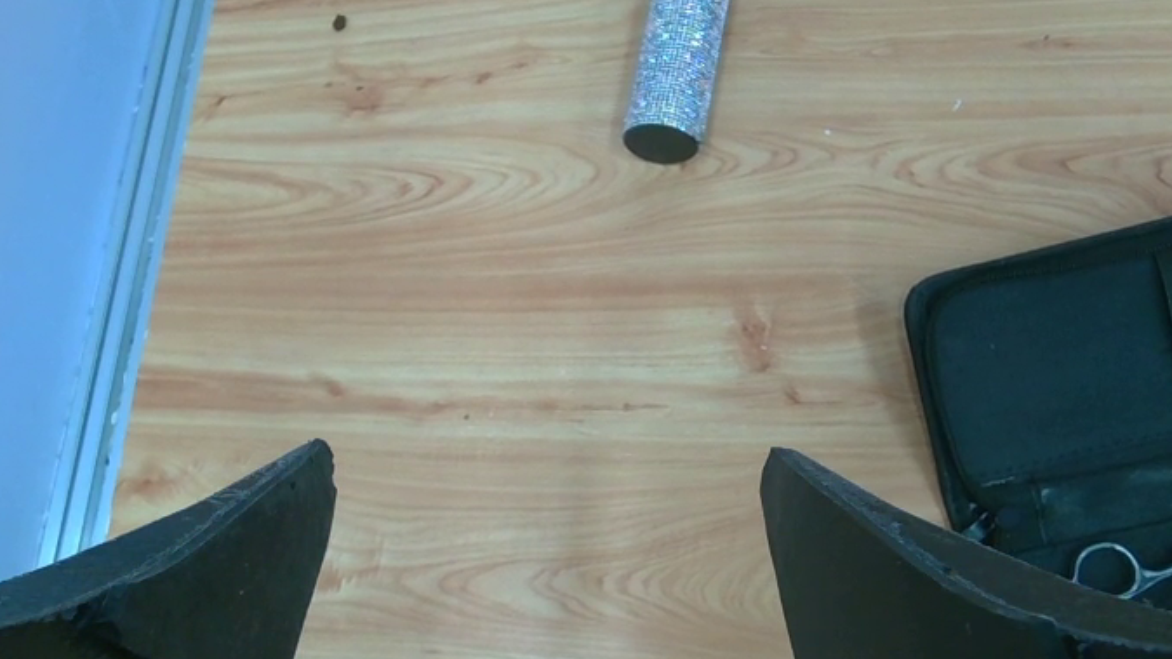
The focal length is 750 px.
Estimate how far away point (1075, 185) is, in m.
0.354
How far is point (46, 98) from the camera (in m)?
0.432
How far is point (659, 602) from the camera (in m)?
0.331
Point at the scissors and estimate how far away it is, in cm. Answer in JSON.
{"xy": [1096, 550], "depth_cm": 30.0}
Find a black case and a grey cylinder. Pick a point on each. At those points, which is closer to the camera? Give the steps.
Black case: at (1096, 341), depth: about 30.7 cm
Grey cylinder: at (666, 124), depth: about 35.5 cm
Compare the depths: 30.7 < 35.5
Closer: black case
